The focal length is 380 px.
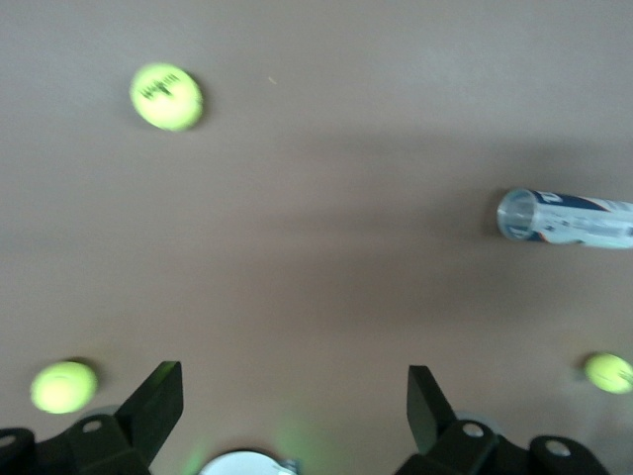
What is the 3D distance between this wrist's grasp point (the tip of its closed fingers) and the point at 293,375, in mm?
489

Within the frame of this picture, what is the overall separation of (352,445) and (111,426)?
68.9cm

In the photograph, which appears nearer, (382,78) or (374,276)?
(382,78)

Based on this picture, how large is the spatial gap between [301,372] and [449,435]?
548 mm

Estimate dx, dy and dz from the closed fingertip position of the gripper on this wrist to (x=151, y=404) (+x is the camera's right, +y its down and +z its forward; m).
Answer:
(-0.044, -0.010, -0.041)

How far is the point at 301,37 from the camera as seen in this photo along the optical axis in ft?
1.51

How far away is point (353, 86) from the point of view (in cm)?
49.1

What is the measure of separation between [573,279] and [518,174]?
0.24 metres

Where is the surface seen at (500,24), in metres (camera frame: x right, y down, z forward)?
(0.237, -0.285, 0.497)

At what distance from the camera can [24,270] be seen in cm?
49.5

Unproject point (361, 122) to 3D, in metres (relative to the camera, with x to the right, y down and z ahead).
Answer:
(0.056, -0.158, 0.508)

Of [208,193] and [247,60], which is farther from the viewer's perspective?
[208,193]

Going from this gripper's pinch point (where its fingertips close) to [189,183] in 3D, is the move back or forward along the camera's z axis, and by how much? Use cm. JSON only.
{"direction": "forward", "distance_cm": 33.1}

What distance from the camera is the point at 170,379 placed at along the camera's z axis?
5.46 inches

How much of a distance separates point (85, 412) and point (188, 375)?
0.17 meters

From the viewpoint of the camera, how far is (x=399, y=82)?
0.50 m

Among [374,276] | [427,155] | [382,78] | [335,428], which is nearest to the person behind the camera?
[382,78]

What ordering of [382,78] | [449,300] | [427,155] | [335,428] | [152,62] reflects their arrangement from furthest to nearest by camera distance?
[335,428] > [449,300] > [427,155] > [382,78] > [152,62]

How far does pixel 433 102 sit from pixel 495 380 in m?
0.52

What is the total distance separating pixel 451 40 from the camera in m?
0.49

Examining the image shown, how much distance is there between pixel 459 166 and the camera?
1.819 feet

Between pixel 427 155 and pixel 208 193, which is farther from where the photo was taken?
pixel 427 155

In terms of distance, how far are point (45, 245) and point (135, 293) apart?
0.409ft

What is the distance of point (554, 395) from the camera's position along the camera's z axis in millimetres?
755

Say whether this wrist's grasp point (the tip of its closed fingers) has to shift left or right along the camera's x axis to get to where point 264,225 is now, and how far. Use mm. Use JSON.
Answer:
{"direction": "left", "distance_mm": 66}

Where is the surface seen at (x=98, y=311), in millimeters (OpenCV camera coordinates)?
(-309, 97, 531)

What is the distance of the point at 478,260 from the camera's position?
615 mm
